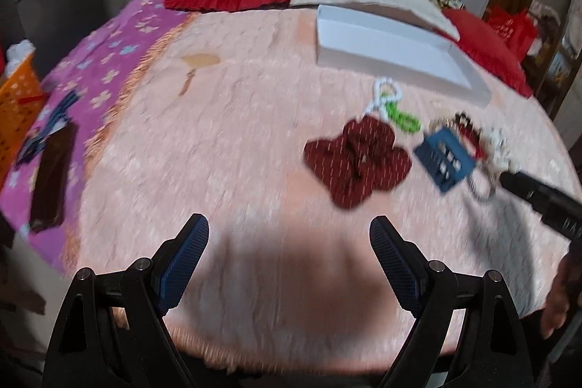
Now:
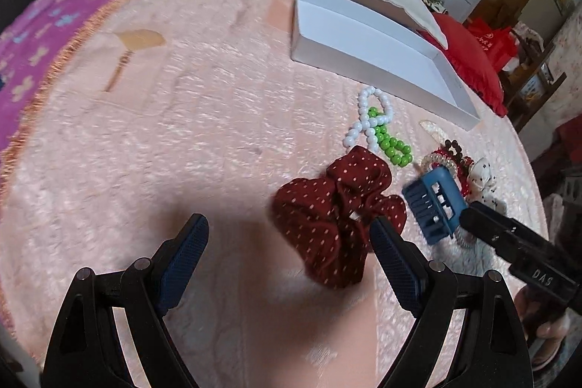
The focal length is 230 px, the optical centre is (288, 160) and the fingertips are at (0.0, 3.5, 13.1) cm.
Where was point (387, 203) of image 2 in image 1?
[392, 152]
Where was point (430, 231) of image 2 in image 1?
[441, 180]
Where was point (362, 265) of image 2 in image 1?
[370, 189]
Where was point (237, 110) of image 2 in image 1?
[279, 100]
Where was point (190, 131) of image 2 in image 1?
[247, 114]
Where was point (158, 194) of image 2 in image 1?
[226, 152]
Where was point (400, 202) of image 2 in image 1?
[403, 152]
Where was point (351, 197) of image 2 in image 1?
[360, 144]
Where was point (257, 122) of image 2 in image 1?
[294, 107]
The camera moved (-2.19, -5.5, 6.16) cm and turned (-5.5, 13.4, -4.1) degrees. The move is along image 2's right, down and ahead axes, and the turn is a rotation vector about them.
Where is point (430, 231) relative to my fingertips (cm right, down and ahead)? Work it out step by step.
Same point in image 1: (441, 180)
Lens distortion: too large to triangulate
Depth ≈ 17.2 cm
Right of the camera ≈ 12.9 cm
Down from the camera ≈ 6.5 cm
From the fingertips = (right, down, depth) − fingertips = (12.9, 6.5, 17.2) − (0.0, 3.5, 13.1) = (12.9, 3.0, 4.1) cm
Between the fingers? no
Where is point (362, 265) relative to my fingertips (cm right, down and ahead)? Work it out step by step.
Same point in image 1: (370, 189)
Lens distortion: too large to triangulate
Depth ≈ 12.0 cm
Right of the camera ≈ 4.3 cm
Down from the camera ≈ 6.2 cm
From the fingertips = (right, down, depth) − fingertips = (4.3, 6.2, 12.0) − (0.0, 3.5, 13.1) = (4.3, 2.7, -1.1) cm
Between the fingers? no
